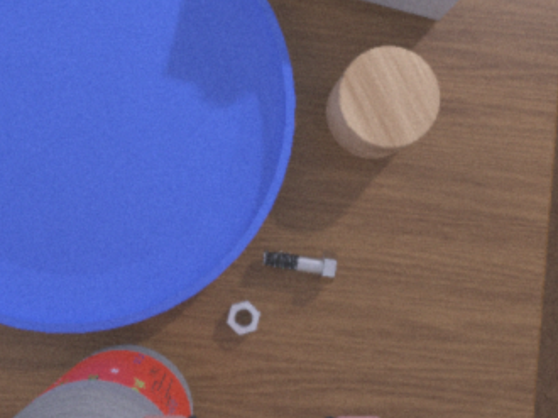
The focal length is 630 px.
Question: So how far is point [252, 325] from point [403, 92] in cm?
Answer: 11.7 cm

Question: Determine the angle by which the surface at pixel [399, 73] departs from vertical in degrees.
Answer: 90 deg

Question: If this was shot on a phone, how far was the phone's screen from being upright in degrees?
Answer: 84 deg

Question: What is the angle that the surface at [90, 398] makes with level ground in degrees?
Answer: 56 deg

